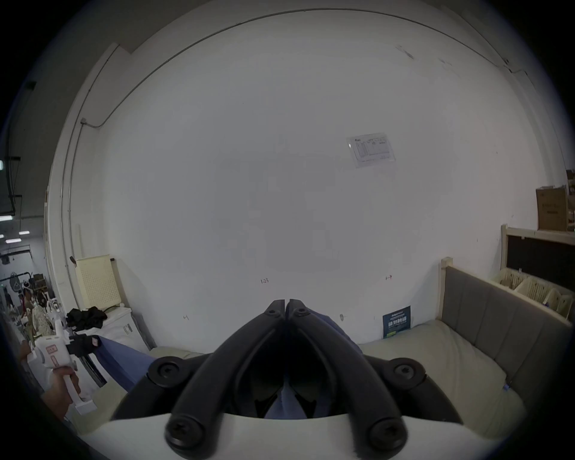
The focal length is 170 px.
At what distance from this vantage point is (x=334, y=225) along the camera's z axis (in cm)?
76.2

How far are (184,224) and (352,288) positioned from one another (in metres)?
0.981

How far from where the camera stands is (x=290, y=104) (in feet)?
2.486

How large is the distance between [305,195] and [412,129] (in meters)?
0.729

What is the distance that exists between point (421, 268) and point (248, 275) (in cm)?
91.4

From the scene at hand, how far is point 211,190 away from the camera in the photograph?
0.835 meters

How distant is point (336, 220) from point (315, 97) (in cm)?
68.3

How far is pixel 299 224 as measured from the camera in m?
0.782

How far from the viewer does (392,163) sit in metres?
0.704

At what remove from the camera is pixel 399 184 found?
704 millimetres

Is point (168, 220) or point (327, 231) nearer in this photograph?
point (327, 231)

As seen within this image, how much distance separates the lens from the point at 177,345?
37.63 inches

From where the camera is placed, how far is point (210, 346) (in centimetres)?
89.3

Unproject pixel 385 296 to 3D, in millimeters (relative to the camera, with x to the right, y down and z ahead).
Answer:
(506, 342, 742)

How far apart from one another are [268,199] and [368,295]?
0.686 meters

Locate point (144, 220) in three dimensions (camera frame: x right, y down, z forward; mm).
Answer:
(-1012, -69, 927)

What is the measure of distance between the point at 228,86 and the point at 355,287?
1.397 m

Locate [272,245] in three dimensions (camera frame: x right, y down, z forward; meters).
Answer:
(-0.073, 0.072, 0.803)

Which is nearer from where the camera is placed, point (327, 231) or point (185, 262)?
point (327, 231)

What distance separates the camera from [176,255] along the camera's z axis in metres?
0.891

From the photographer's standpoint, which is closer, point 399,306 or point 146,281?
point 399,306
